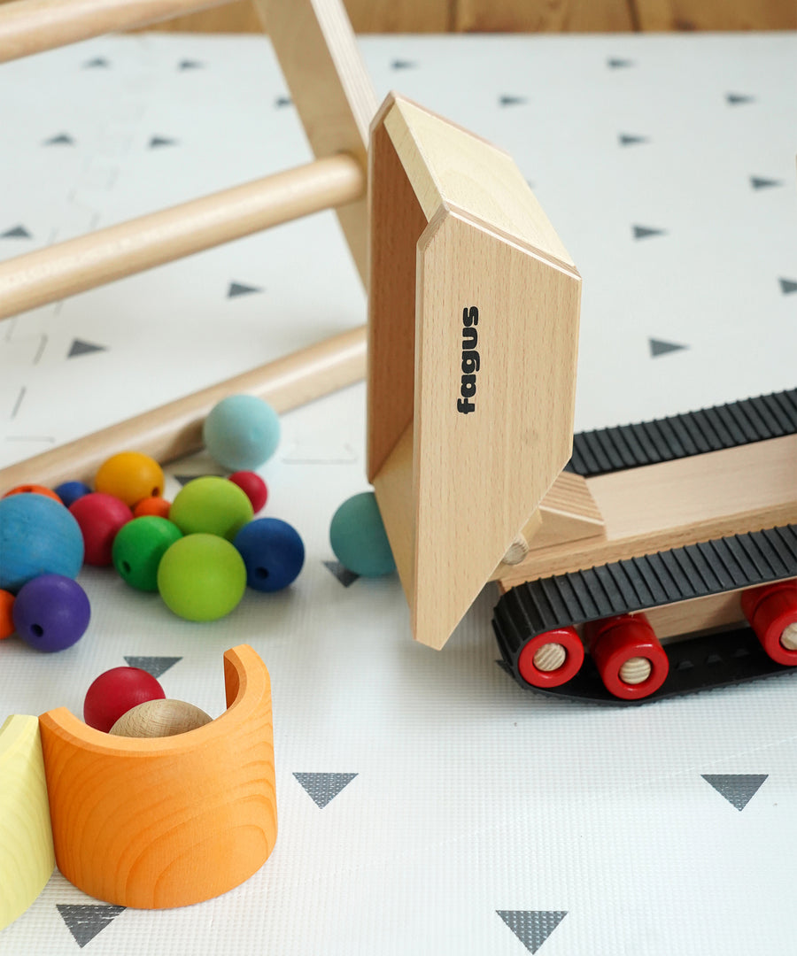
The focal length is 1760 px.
the green wooden ball seen at 202,577 est. width: 0.03 m
the purple wooden ball seen at 50,612 camera distance: 0.57 m
object length the wooden ball seen at 159,719: 0.03 m
sensor-to-green wooden ball seen at 202,577 distance: 0.58 m
true width of the orange curved wooden block seen at 166,799: 0.07 m
